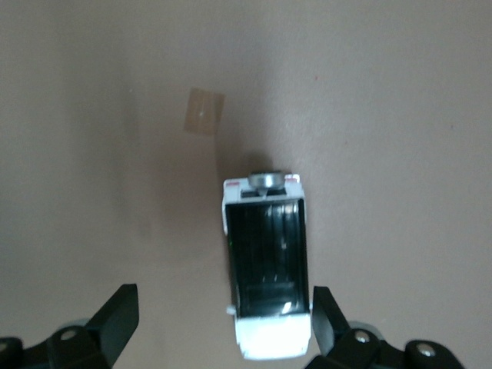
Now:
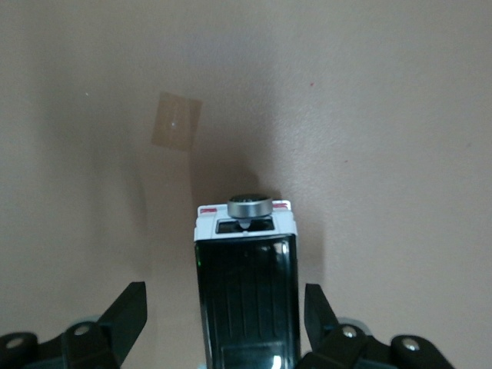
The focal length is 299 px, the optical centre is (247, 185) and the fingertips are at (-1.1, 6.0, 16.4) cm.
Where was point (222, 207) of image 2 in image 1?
[243, 181]
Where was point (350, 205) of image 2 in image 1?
[349, 179]
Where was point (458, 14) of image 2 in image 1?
[441, 15]
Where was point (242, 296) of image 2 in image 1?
[262, 248]
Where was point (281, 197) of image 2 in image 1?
[292, 172]
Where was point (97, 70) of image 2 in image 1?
[138, 71]
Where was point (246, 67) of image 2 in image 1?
[261, 65]
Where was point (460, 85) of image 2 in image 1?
[443, 76]
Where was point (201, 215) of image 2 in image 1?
[227, 187]
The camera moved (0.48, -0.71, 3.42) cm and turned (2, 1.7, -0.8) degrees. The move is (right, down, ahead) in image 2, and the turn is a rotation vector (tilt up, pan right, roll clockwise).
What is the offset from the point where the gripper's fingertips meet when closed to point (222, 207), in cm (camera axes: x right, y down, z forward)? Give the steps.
Same point in image 1: (243, 181)
Lens distortion: small
Without the rotation = (243, 181) rotated by (-2, -1.7, 0.8) degrees = (234, 191)
Disparity in y = 191 − 207 = -16 px
Pixels from centre = 191 − 185 = 6 px
Depth = (focal length × move down − pixels from centre × move ahead) / disparity = (299 × (-0.71) − 6 × 3.42) / (-16) = (-212.29 − 20.52) / (-16) = -232.81 / (-16) = 14.6 cm
Right of the camera = (x − centre x) × depth / focal length = (222 − 247) × 14.6 / 299 = -1.2 cm
Down from the camera = (y − centre y) × depth / focal length = (207 − 185) × 14.6 / 299 = 1.1 cm
From the fingertips = (right, down, depth) − fingertips = (-1.2, 1.1, 14.6) − (-1.1, 6.0, 16.4) = (-0.1, -4.9, -1.8) cm
Between the fingers? no
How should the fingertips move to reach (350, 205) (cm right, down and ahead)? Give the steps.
Same point in image 1: (349, 179)
Lens distortion: small
Without the rotation = (349, 179) rotated by (-2, -1.7, 0.8) degrees = (339, 191)
Disparity in y = 191 − 205 = -14 px
Pixels from centre = 191 − 185 = 6 px
Depth = (focal length × move down − pixels from centre × move ahead) / disparity = (299 × (-0.71) − 6 × 3.42) / (-14) = (-212.29 − 20.52) / (-14) = -232.81 / (-14) = 16.6 cm
Right of the camera = (x − centre x) × depth / focal length = (350 − 247) × 16.6 / 299 = 5.7 cm
Down from the camera = (y − centre y) × depth / focal length = (205 − 185) × 16.6 / 299 = 1.1 cm
From the fingertips = (right, down, depth) − fingertips = (5.7, 1.1, 16.6) − (-1.1, 6.0, 16.4) = (6.8, -4.9, 0.2) cm
Between the fingers? no
